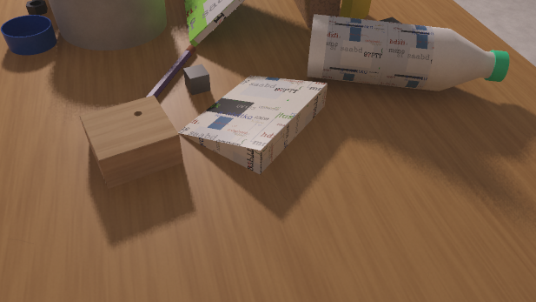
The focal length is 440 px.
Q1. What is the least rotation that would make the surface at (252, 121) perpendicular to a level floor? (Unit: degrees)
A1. 73°

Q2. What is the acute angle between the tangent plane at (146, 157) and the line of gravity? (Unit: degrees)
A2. 0°

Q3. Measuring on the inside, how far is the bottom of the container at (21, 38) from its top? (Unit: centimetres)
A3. 1.7 centimeters

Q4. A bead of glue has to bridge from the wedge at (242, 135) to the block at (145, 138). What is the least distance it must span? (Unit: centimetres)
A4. 0.9 centimeters

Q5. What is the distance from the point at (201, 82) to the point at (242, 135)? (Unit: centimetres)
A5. 9.2 centimeters

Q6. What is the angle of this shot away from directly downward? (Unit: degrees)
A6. 46°

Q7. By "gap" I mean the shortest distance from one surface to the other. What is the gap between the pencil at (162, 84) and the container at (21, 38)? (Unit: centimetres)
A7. 13.5 centimeters

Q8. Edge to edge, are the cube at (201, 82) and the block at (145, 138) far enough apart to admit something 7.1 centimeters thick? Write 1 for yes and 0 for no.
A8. 0

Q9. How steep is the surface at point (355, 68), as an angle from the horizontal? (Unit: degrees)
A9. 88°

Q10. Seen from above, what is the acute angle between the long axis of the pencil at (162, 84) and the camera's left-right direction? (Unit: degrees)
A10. 73°

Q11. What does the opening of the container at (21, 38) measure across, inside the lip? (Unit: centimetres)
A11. 4.5 centimeters

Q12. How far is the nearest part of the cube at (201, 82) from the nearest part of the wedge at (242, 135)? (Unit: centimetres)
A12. 1.6 centimeters

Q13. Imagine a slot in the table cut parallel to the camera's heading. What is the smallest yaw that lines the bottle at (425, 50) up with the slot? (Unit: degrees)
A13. 83°

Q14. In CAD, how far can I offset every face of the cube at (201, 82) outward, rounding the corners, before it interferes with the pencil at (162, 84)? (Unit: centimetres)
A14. 1.4 centimeters

